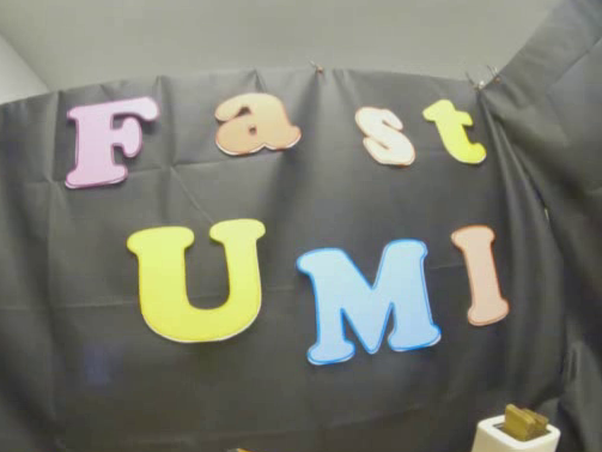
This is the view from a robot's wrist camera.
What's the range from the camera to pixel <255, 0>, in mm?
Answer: 2312 mm from the camera.
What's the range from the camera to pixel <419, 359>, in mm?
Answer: 944 mm from the camera.
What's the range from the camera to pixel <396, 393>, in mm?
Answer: 899 mm from the camera.
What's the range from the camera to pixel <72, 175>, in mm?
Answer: 961 mm from the camera.
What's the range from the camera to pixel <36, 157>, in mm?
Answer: 964 mm from the camera.
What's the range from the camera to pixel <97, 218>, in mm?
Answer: 921 mm from the camera.
